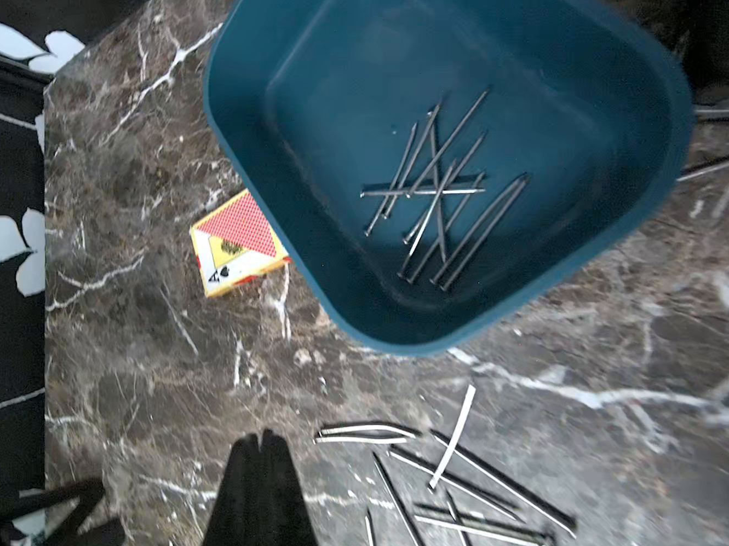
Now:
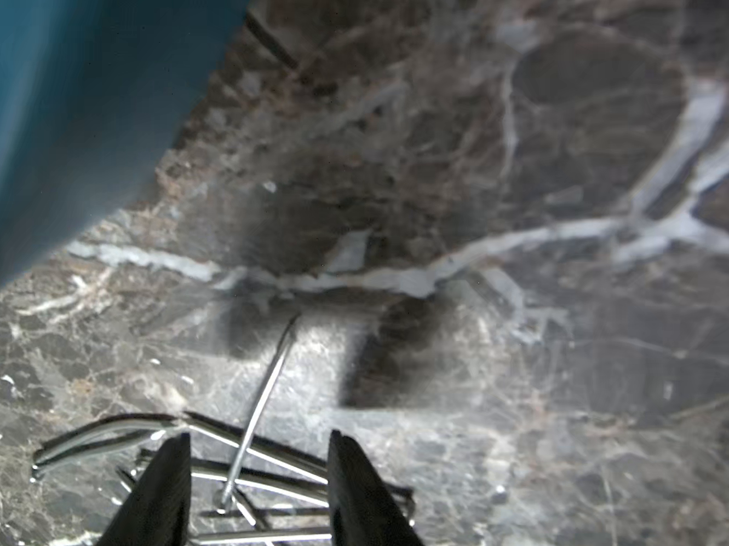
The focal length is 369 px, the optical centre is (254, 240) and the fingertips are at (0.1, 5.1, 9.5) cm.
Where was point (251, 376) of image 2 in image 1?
[479, 422]
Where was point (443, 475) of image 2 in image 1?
[595, 523]
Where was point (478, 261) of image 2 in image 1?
[627, 399]
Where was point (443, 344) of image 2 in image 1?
[603, 438]
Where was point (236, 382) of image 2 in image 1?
[468, 423]
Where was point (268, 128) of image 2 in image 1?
[523, 308]
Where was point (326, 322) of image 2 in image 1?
[534, 406]
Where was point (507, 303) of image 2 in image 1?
[643, 426]
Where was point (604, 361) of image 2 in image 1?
[704, 477]
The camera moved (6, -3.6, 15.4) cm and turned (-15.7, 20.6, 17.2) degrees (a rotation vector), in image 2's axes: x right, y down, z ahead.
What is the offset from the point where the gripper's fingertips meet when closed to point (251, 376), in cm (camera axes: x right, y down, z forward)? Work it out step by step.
In image 1: (479, 422)
Lens distortion: small, but non-square pixels can throw off triangulation
Estimated depth ≈ 11.1 cm
Right of the camera ≈ -0.1 cm
Down from the camera ≈ 3.8 cm
From the fingertips = (right, down, depth) − fingertips = (-0.1, 3.8, 11.1) − (0.1, 5.1, 9.5) = (-0.2, -1.3, 1.6) cm
Between the fingers? no
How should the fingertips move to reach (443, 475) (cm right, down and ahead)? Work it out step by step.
In image 1: (595, 523)
Lens distortion: small, but non-square pixels can throw off triangulation
Estimated depth ≈ 10.4 cm
Right of the camera ≈ 5.4 cm
Down from the camera ≈ 6.2 cm
From the fingertips = (right, down, depth) − fingertips = (5.4, 6.2, 10.4) − (0.1, 5.1, 9.5) = (5.3, 1.1, 0.9) cm
Between the fingers? no
